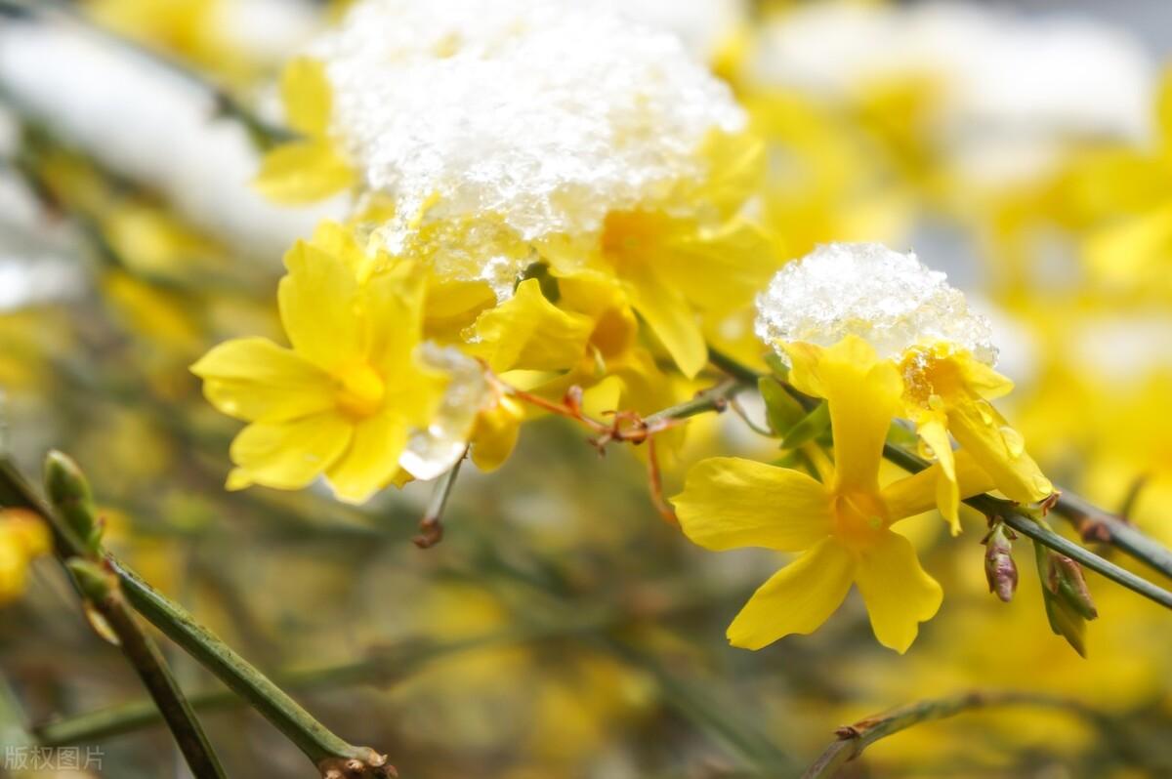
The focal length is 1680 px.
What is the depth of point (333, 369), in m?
0.140
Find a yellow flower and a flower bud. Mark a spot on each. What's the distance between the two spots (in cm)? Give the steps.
Yellow flower: at (825, 512), depth ≈ 14.2 cm
Flower bud: at (72, 498), depth ≈ 12.7 cm
Difference across the image ≈ 5.9 cm
Depth difference = 14.2 − 12.7 = 1.5 cm
Distance = √(difference across the image² + depth difference²) = √(5.9² + 1.5²) = 6.1 cm
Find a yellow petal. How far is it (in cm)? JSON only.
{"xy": [851, 403], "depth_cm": 13.5}
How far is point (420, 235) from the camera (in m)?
0.143
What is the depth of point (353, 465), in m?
0.135
